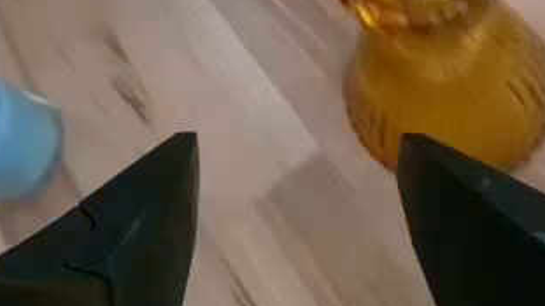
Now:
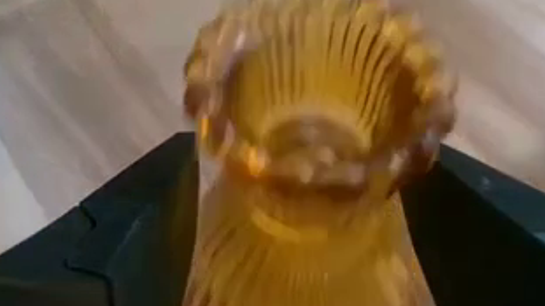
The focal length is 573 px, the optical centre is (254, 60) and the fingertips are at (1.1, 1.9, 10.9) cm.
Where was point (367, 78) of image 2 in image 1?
out of view
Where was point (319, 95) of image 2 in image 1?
out of view
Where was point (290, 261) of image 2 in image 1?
[423, 71]
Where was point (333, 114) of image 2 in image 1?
out of view
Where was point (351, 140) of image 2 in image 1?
out of view
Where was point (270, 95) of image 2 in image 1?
out of view
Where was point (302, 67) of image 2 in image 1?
out of view
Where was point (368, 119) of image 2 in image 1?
out of view
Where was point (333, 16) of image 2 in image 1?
out of view
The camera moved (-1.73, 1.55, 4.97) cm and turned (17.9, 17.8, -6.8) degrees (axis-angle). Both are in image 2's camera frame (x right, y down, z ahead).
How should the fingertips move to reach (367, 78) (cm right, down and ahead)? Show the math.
In image 1: out of view, so can't triangulate
Depth ≈ 9.3 cm
Right of the camera = (x − centre x) × depth / focal length = (367 − 254) × 9.3 / 573 = 1.8 cm
Down from the camera = (y − centre y) × depth / focal length = (78 − 60) × 9.3 / 573 = 0.3 cm
Offset = (right, down, depth) − fingertips = (1.8, 0.3, 9.3) − (1.1, 1.9, 10.9) = (0.7, -1.6, -1.6) cm
Would closing now pinch that exact spot? no
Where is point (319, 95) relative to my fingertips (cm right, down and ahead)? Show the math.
In image 1: out of view, so can't triangulate
Depth ≈ 9.6 cm
Right of the camera = (x − centre x) × depth / focal length = (319 − 254) × 9.6 / 573 = 1.1 cm
Down from the camera = (y − centre y) × depth / focal length = (95 − 60) × 9.6 / 573 = 0.6 cm
Offset = (right, down, depth) − fingertips = (1.1, 0.6, 9.6) − (1.1, 1.9, 10.9) = (0.0, -1.3, -1.3) cm
Would closing now pinch that exact spot? maybe
